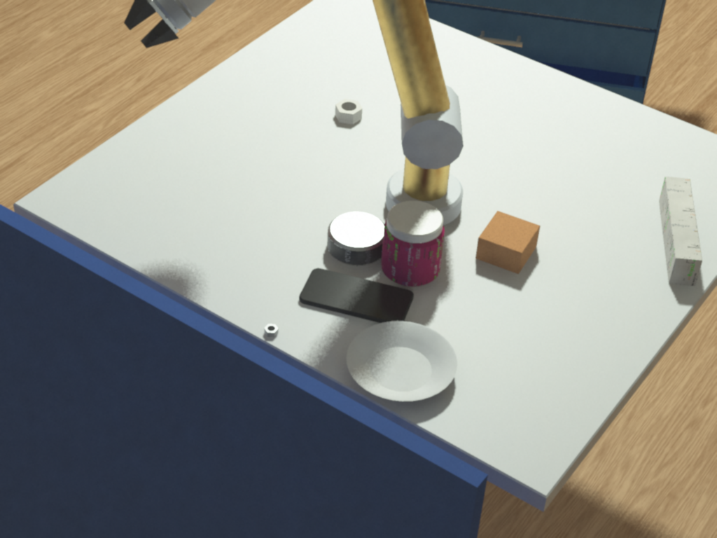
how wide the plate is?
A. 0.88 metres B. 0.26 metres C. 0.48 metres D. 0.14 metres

D

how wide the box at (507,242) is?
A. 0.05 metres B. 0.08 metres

B

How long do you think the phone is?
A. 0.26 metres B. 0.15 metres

B

